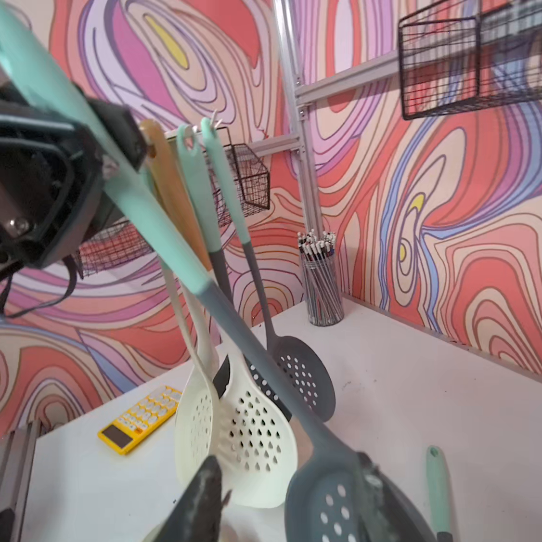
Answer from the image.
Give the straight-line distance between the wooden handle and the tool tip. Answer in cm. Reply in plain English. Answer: approx 25.2 centimeters
